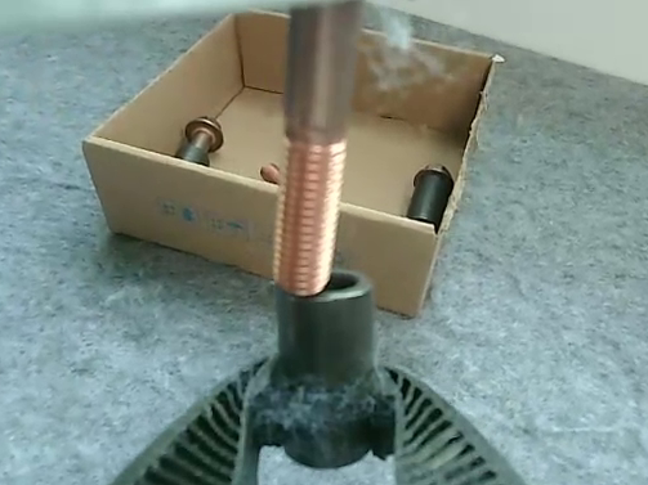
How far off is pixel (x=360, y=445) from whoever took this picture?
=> Maybe 105 millimetres.
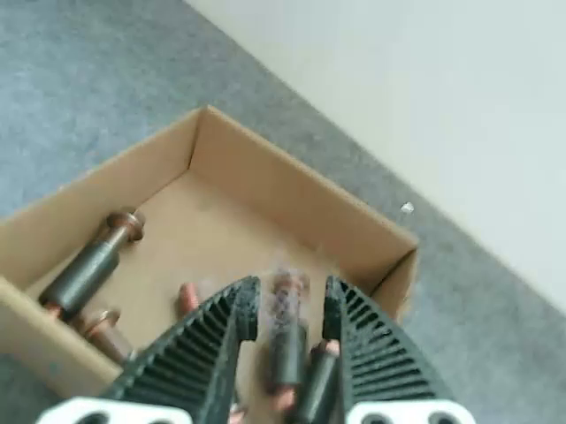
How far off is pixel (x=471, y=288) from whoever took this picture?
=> Maybe 307 millimetres.
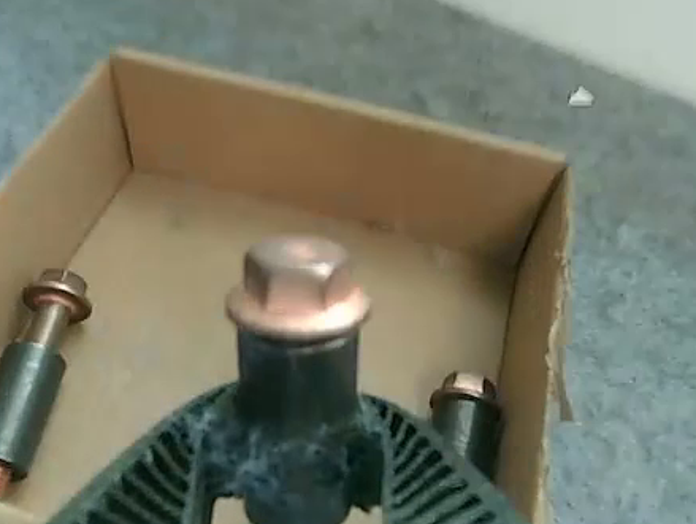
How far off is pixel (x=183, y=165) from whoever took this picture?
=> Maybe 264 millimetres.
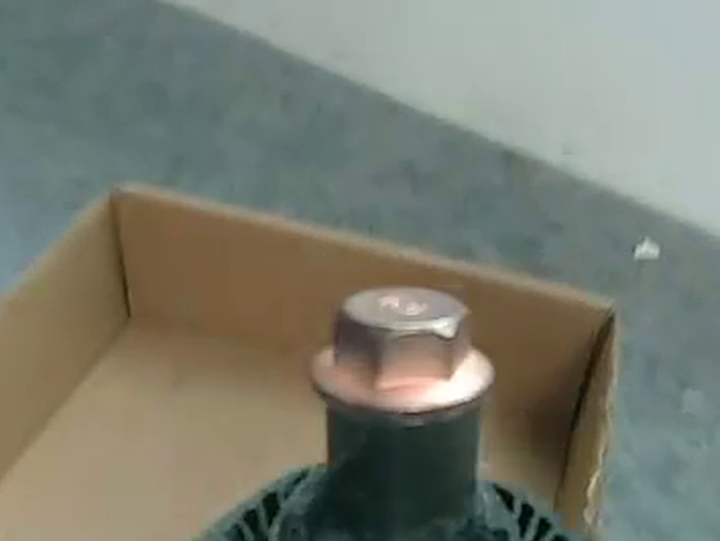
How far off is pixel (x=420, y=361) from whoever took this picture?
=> Maybe 98 millimetres.
